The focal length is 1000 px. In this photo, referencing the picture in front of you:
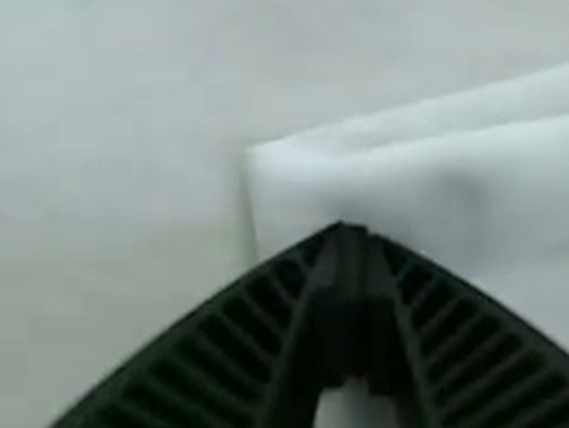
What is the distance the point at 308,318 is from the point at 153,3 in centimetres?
4.6

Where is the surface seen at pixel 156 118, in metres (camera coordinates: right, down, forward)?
(-0.017, -0.013, 0.134)

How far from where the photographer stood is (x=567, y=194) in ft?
0.433

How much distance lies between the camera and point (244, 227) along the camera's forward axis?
5.34 inches

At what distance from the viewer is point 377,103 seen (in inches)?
5.17

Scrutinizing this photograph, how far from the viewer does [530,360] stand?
104mm

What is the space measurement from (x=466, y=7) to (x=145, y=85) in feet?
0.142

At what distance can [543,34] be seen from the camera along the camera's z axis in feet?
0.419

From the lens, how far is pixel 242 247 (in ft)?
0.447

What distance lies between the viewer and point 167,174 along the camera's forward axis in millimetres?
135

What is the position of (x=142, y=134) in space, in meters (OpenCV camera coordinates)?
(-0.018, -0.011, 0.134)

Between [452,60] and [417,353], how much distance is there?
0.042 m

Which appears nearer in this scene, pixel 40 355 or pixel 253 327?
pixel 253 327

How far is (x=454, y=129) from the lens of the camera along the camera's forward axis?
0.432 feet

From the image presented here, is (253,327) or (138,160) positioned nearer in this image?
(253,327)

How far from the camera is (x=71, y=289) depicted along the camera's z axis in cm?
13.9

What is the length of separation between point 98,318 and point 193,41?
0.128ft

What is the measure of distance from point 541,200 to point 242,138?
4.1 cm

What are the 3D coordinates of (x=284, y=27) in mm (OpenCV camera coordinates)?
(0, -24, 130)
